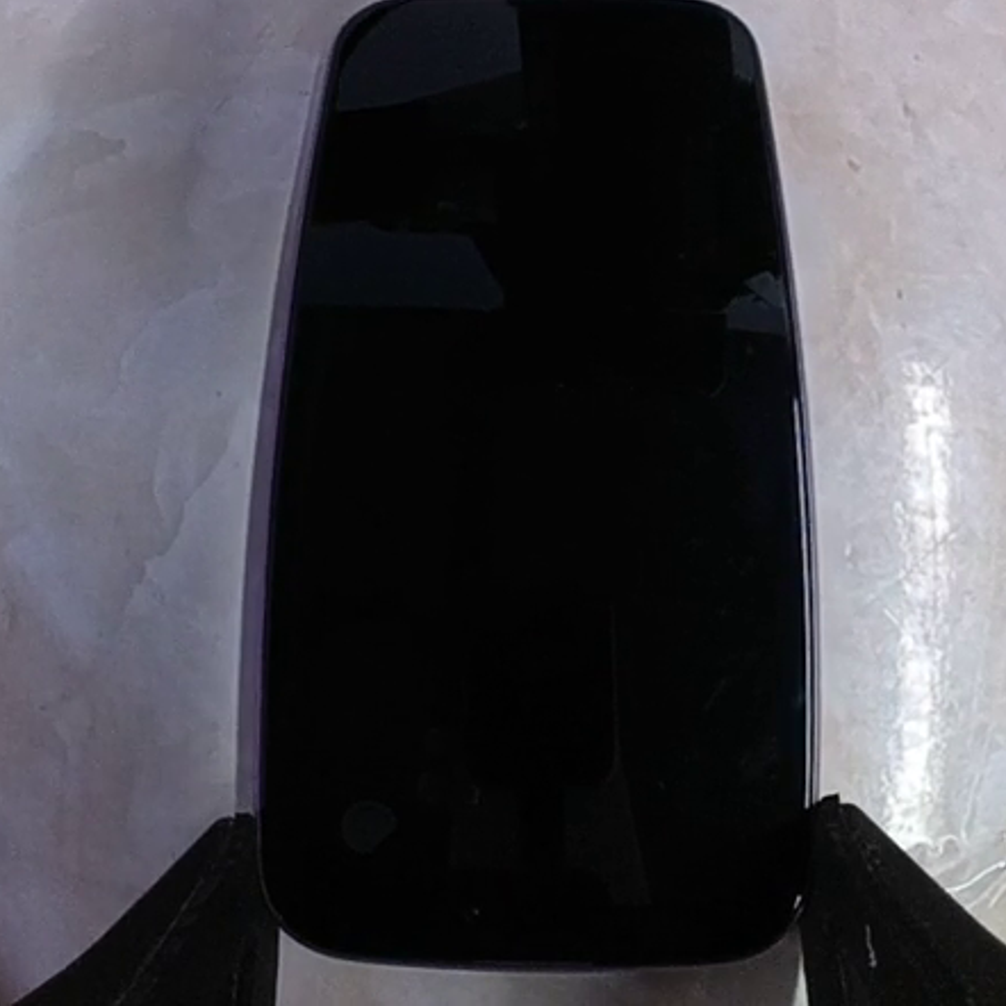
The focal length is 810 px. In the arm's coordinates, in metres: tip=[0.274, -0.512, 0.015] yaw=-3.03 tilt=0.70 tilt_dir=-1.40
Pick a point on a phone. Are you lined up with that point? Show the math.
Phone: pixel (538, 749)
Going straight down, the gripper lands at: (533, 859)
Offset right in the image ≈ 0.001 m
Offset up in the image ≈ 0.015 m
Image right, in the arm's axes = (cos(yaw), sin(yaw)) = (cos(-3.03), sin(-3.03)) = (-0.994, -0.111)
Image up, in the arm's axes = (-sin(yaw), cos(yaw)) = (0.111, -0.994)
Move = offset right * image right + offset up * image up = 0.001 * (-0.994, -0.111) + 0.015 * (0.111, -0.994) = (0.001, -0.015) m
Goal = tip + move = (0.274, -0.512) + (0.001, -0.015) = (0.275, -0.527) m
Length of the move = sqrt(0.001^2 + (-0.015)^2) = 0.015 m
Lined up (within 0.02 m)? 0.015 < 0.02, so yes
